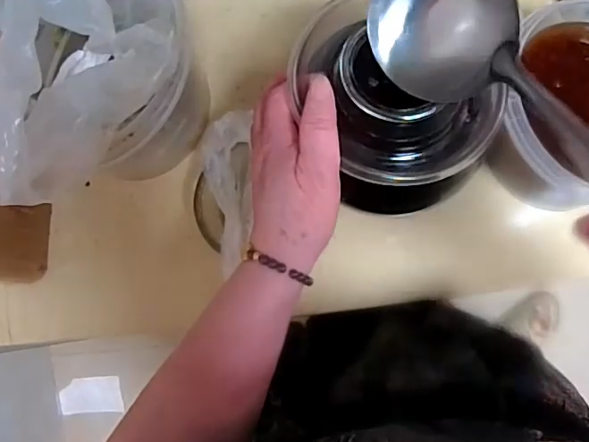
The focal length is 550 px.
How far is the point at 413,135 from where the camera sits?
14.31 inches

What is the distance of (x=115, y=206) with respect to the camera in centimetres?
55.3

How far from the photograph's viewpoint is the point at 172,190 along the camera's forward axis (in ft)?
1.795

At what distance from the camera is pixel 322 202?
1.076 feet

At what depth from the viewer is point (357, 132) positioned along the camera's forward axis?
363 millimetres

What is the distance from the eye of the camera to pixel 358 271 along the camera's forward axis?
1.686 ft

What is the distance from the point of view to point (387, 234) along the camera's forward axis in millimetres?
519

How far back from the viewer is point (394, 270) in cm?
51.6

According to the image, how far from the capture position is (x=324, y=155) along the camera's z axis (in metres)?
0.327
